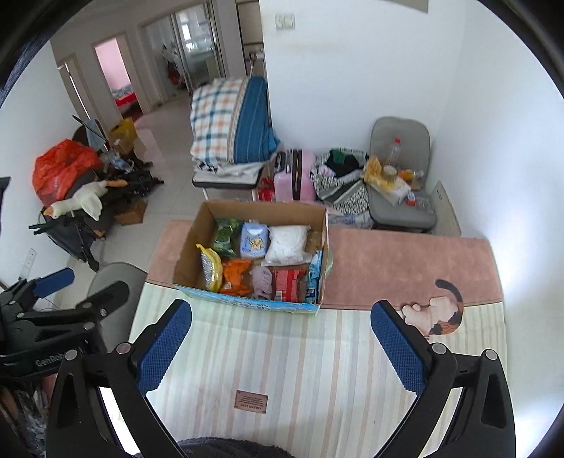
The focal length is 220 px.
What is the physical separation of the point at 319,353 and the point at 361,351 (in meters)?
0.101

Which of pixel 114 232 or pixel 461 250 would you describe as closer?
pixel 461 250

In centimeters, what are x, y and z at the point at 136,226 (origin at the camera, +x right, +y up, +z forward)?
(-129.7, 11.5, 166.0)

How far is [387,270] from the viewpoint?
54.7 centimetres

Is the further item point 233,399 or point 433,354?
point 233,399

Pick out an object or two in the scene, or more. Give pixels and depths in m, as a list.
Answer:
- open cardboard box (190, 247): 0.528 m
- pink mat (405, 257): 0.564 m

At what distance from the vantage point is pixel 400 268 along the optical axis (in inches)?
21.55

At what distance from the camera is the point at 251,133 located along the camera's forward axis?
109.5 centimetres

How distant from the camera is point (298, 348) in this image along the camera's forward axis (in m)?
0.461

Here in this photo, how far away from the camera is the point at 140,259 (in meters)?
1.468

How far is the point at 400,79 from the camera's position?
2.458 feet

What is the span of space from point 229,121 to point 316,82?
1.701ft

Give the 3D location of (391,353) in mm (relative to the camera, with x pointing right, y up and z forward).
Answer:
(52, -54, 83)

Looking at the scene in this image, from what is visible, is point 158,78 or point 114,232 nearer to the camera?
point 114,232

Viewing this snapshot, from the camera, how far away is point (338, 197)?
3.690 feet

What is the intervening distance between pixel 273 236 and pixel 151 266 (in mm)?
407

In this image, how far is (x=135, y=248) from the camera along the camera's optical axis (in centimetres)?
153.0

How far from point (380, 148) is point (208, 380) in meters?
1.296
